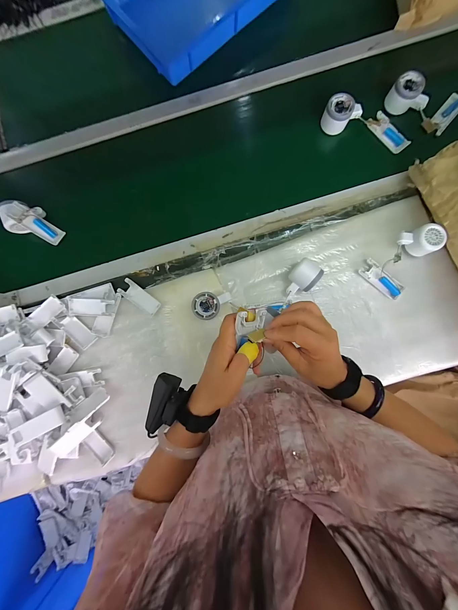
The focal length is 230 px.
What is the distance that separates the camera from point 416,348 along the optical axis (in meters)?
0.514

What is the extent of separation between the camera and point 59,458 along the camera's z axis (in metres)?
0.496

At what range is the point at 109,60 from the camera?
60.8 cm

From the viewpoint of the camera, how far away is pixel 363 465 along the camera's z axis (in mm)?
231

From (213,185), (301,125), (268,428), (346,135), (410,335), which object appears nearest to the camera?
(268,428)

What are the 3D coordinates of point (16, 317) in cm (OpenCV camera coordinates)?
(-47.4, 2.7, 52.3)

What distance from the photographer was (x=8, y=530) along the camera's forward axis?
2.157ft

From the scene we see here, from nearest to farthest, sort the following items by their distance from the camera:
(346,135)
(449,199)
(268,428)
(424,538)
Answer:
(424,538), (268,428), (449,199), (346,135)

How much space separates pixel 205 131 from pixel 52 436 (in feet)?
2.978

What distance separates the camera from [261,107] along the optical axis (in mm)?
690

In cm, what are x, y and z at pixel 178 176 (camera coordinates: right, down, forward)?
(-16.7, -42.8, 77.9)

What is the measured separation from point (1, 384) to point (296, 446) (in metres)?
0.582

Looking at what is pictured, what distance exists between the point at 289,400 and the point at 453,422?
145.6 centimetres

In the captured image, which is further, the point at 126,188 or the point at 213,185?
the point at 213,185

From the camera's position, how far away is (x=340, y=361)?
0.982 ft

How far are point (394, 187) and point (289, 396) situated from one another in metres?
0.536

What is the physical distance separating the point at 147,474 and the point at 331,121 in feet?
2.507

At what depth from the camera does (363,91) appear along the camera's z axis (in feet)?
1.846

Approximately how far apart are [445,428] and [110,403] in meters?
1.615

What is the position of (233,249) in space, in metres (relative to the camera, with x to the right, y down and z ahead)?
(0.011, -0.129, 0.547)

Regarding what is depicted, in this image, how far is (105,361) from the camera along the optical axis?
53.2 centimetres

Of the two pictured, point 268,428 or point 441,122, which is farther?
point 441,122

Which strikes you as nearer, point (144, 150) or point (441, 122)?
point (441, 122)
